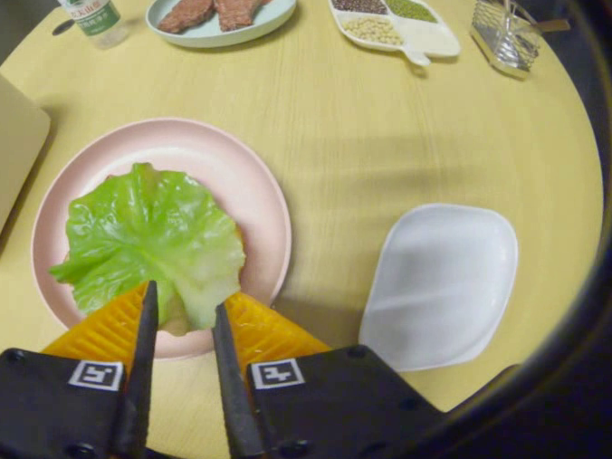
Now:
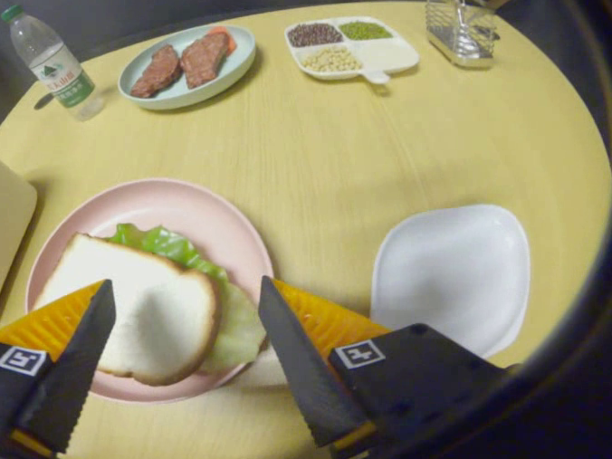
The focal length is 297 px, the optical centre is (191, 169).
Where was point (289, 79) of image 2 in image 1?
[327, 38]
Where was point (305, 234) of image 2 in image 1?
[323, 197]
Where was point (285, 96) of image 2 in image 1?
[321, 55]
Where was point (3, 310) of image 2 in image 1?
[4, 247]
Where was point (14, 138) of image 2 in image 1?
[29, 62]
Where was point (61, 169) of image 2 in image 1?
[77, 97]
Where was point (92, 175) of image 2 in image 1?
[110, 108]
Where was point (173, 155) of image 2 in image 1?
[199, 96]
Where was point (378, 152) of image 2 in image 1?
[405, 129]
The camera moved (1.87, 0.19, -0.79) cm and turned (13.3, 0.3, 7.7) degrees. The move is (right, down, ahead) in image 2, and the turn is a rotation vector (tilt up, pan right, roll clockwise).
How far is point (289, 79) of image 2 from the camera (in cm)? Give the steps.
Same point in image 1: (327, 38)
Lens distortion: too large to triangulate
Estimated depth ≈ 35.0 cm
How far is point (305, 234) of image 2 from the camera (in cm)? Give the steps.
Same point in image 1: (323, 197)
Lens distortion: too large to triangulate
Estimated depth ≈ 21.1 cm
